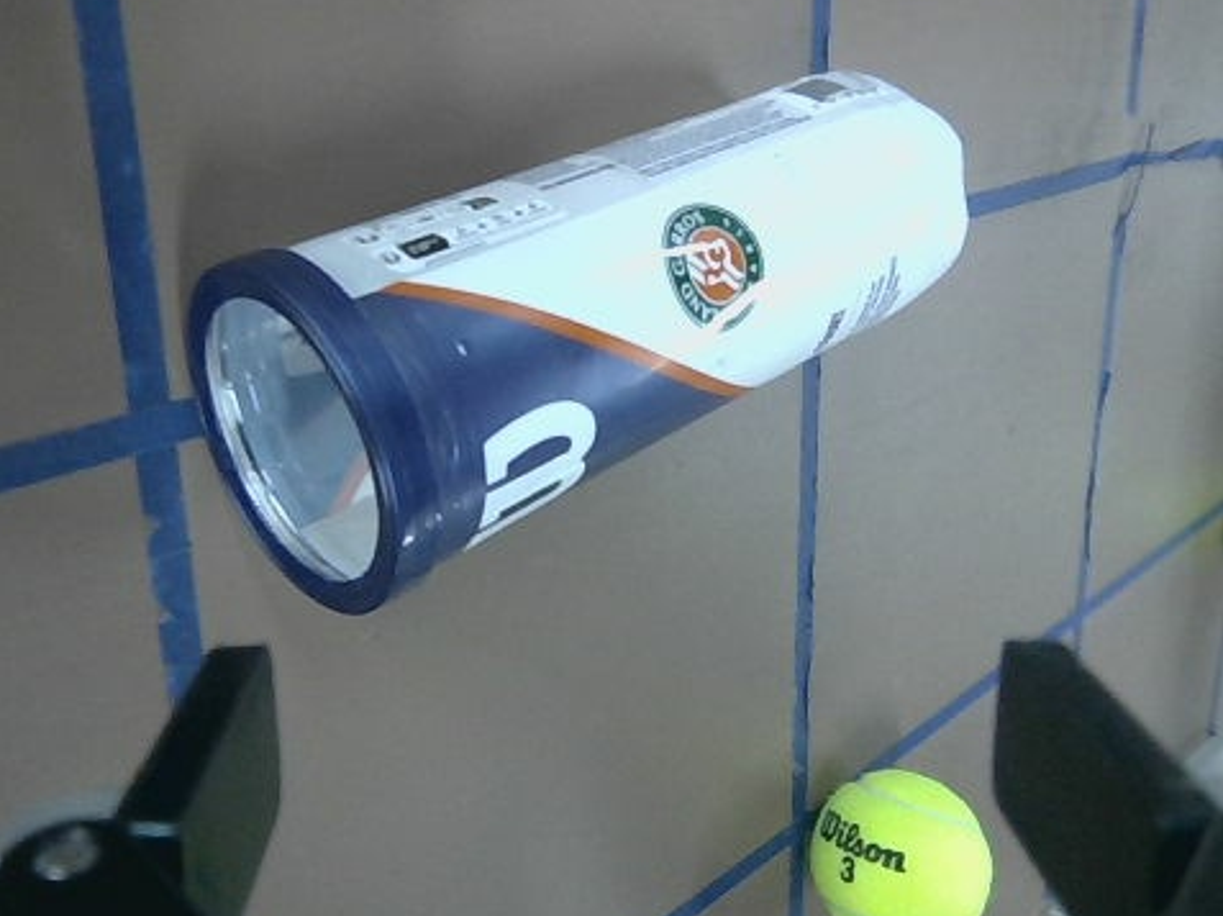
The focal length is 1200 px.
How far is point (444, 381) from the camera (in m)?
0.223
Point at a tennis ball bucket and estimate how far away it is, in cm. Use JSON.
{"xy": [411, 375], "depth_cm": 21.9}
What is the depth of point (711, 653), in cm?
42.1
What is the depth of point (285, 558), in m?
0.260
